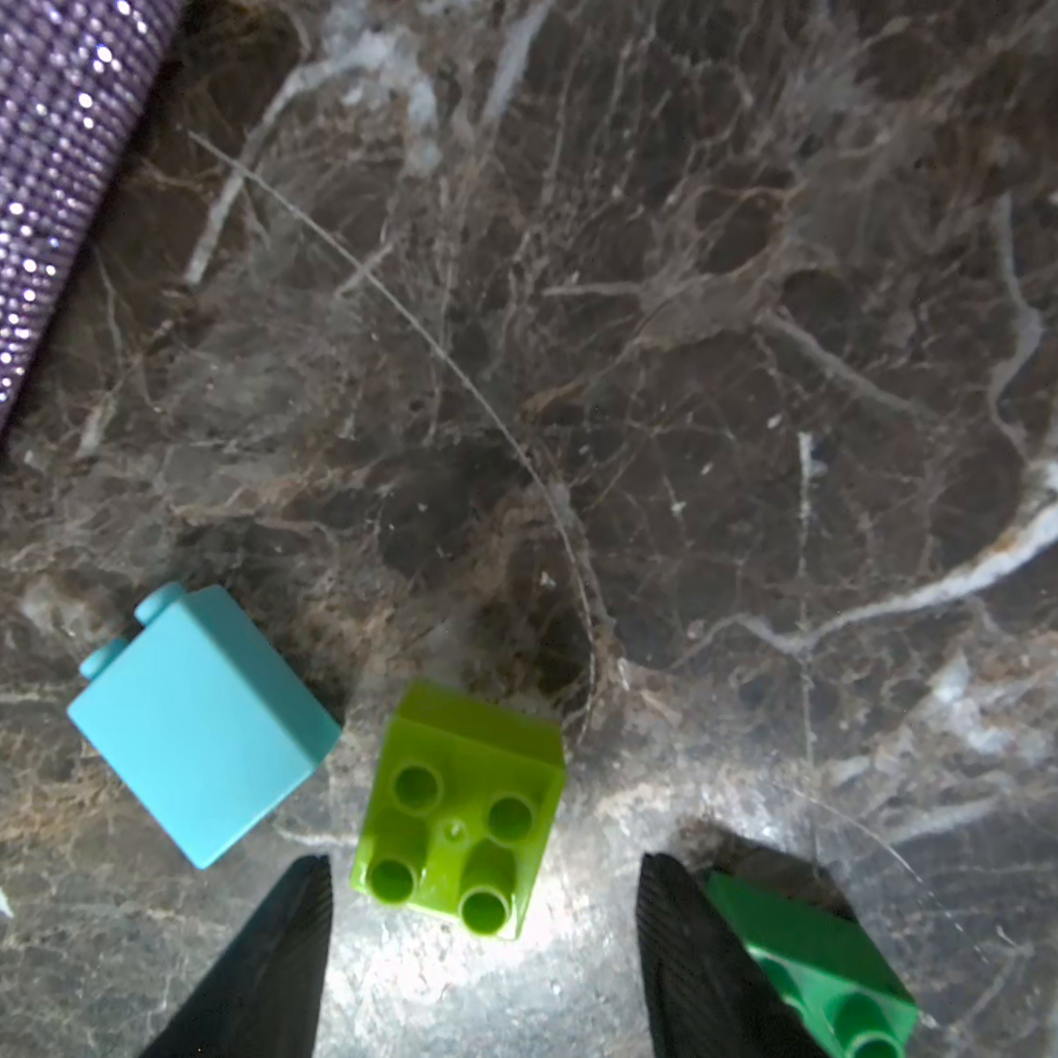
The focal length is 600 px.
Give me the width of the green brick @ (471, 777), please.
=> That'd be about 3.0 centimeters.
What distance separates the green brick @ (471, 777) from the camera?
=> Roughly 10.1 centimeters.
